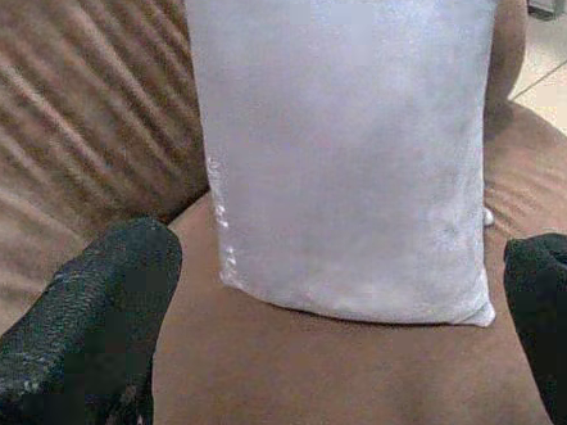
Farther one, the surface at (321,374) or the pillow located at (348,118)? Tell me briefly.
The surface at (321,374), it's more distant.
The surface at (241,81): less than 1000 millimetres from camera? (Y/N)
Y
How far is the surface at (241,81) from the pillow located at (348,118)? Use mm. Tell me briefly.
They're about 86 millimetres apart.
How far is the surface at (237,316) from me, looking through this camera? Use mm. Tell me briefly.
Looks like 571 millimetres.
